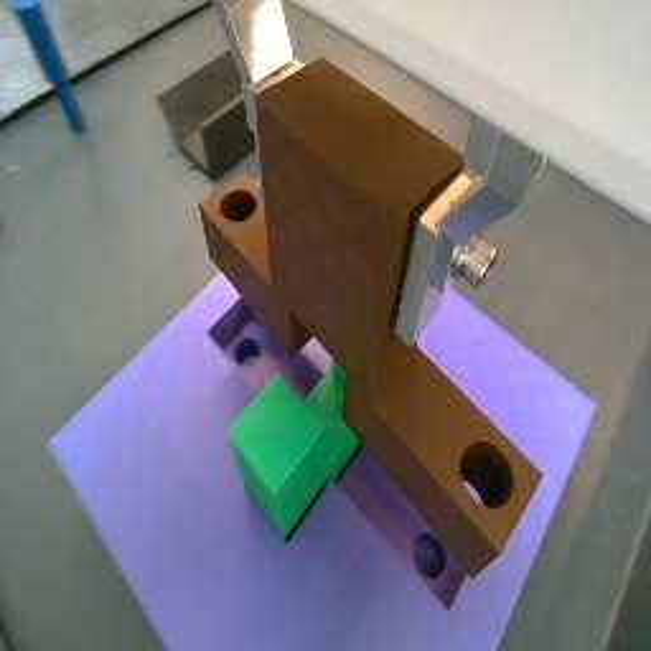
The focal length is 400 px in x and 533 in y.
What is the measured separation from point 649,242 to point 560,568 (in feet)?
0.86

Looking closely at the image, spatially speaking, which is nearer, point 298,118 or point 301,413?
point 298,118

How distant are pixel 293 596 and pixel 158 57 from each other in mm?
515

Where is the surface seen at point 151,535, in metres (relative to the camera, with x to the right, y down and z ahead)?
(-0.087, 0.081, 0.206)

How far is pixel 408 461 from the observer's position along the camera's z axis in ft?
0.53

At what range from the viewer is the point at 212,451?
22.5cm

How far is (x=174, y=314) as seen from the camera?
33.3 centimetres

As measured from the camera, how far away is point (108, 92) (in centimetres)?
47.4

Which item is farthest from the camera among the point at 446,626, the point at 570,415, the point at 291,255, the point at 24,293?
the point at 24,293

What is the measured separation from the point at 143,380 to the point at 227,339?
0.06 m

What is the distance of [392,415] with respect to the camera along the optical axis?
16.2cm

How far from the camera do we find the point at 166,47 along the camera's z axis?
519 millimetres

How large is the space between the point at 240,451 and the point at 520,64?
0.478 feet

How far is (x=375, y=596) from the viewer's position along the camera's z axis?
0.19 meters

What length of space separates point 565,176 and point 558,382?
24.0 centimetres

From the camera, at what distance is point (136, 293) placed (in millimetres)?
343

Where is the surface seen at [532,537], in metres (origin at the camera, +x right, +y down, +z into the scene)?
(0.112, 0.082, 0.206)

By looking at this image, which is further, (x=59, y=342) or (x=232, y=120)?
(x=232, y=120)

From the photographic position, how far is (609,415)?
0.29 metres

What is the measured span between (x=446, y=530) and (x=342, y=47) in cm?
49.0

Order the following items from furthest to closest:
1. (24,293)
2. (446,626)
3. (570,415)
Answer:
(24,293), (570,415), (446,626)

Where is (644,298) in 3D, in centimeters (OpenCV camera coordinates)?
(28.0, -1.9, 33.8)

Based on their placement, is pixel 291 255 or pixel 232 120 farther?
pixel 232 120
